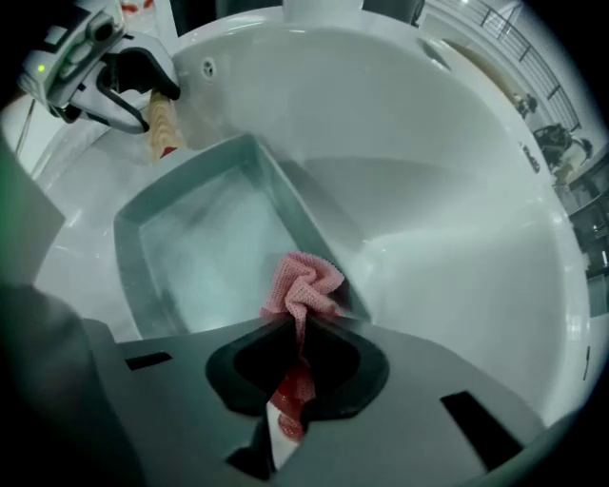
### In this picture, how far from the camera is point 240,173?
14.0 cm.

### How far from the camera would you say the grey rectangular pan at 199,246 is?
12.1 cm.

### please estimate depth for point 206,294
11.4 cm.

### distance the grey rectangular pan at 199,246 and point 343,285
13.7 cm.

